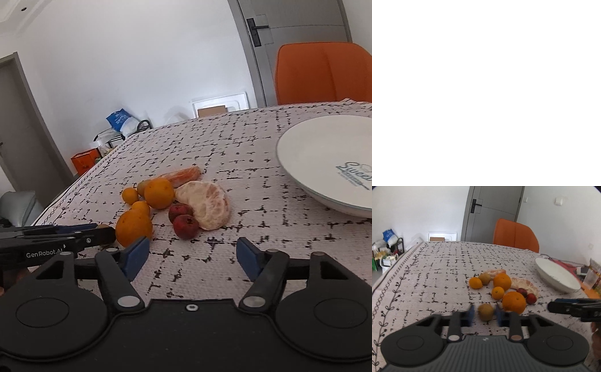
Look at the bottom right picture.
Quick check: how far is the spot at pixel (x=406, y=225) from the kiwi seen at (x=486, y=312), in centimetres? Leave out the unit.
184.0

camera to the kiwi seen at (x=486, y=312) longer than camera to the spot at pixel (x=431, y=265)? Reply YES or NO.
NO

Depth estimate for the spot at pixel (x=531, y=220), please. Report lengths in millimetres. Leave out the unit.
1248

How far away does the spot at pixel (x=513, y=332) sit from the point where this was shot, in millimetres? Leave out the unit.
67

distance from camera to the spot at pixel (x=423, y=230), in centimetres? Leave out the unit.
130.9

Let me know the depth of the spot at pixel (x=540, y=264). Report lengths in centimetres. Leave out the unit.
36.5

